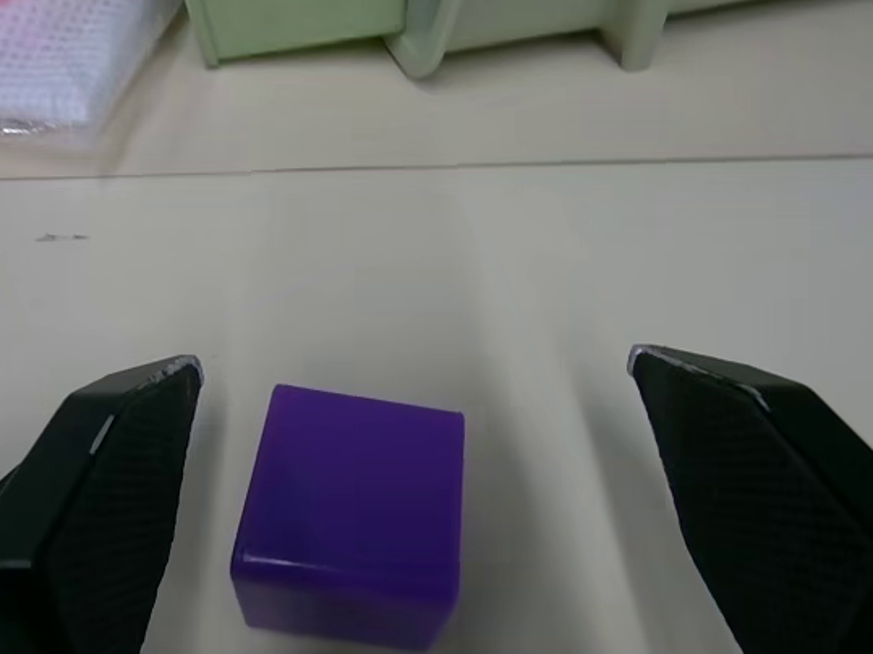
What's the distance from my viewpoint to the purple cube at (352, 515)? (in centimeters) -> I'd say 8.7 centimeters.
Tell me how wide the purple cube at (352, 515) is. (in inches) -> Around 1.2 inches across.
